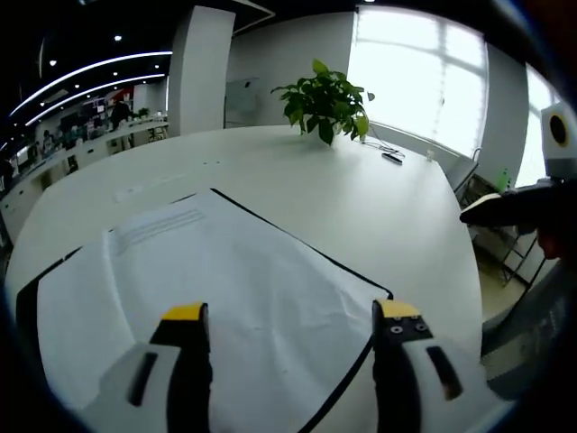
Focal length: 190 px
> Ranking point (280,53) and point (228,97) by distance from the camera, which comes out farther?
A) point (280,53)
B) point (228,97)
B
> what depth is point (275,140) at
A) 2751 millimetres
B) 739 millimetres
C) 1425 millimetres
B
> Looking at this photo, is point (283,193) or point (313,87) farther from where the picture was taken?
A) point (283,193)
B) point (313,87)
B
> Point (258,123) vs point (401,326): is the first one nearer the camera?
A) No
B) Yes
A
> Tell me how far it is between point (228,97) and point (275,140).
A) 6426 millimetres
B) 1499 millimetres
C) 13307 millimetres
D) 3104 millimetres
D
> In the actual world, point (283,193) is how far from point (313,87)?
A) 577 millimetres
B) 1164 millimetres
A
